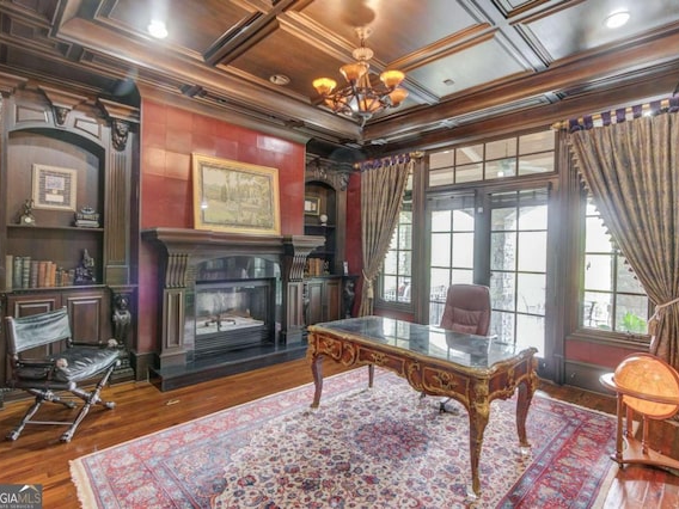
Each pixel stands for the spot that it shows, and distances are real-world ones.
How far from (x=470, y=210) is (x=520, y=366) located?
265 cm

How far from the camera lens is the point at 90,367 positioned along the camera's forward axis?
114 inches

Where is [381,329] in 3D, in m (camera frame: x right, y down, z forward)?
(0.34, 0.59, 2.93)

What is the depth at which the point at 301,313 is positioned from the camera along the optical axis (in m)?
4.92

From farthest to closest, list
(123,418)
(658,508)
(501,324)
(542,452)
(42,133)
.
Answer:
1. (501,324)
2. (42,133)
3. (123,418)
4. (542,452)
5. (658,508)

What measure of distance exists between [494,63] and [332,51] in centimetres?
145

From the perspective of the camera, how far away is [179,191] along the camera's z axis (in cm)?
402

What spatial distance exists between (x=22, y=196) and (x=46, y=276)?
0.77 metres

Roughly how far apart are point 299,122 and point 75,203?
252 cm

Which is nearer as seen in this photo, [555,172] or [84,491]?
[84,491]

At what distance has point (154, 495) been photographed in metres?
2.04

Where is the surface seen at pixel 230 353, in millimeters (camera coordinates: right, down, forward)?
(-1252, 1135, 4325)

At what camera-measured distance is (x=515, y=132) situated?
414cm

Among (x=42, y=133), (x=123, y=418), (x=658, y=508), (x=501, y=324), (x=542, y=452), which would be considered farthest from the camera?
(x=501, y=324)

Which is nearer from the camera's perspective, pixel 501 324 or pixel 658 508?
pixel 658 508

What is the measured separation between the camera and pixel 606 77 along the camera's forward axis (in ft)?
10.3

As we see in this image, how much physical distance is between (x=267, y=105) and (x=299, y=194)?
4.14 feet

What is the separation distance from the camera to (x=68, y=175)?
3.72 meters

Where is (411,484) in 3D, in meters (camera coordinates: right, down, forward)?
(0.41, 1.31, 2.10)

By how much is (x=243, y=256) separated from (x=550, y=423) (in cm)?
342

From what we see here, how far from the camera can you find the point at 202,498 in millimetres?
1995

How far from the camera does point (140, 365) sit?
148 inches

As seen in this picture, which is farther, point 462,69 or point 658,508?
point 462,69
